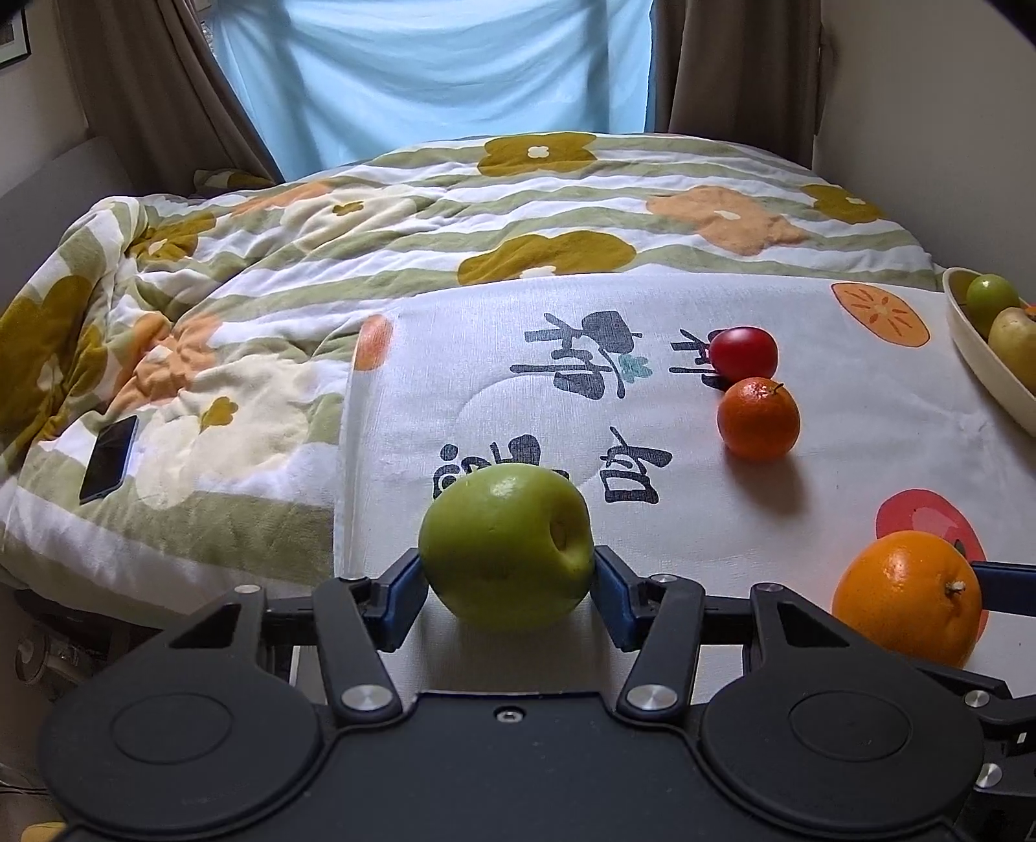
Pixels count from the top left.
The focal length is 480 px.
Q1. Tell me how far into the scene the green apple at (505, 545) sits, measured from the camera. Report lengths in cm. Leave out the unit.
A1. 12

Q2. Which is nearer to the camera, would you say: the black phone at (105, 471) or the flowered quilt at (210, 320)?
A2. black phone

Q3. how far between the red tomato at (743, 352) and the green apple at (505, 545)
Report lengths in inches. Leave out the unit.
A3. 6

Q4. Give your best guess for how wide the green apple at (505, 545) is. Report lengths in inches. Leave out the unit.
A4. 2

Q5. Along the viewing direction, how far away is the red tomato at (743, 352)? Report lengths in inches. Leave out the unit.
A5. 8

